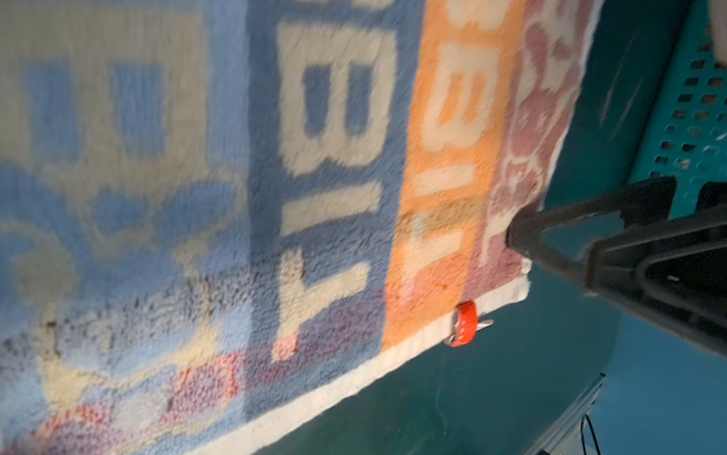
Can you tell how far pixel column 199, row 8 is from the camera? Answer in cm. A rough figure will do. 8
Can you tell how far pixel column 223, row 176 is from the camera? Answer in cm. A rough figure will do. 10
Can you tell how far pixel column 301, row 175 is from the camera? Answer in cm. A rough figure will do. 11
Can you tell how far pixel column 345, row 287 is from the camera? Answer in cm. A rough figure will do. 14
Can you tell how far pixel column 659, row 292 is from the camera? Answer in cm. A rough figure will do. 16
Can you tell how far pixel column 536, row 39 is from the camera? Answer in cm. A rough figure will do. 18
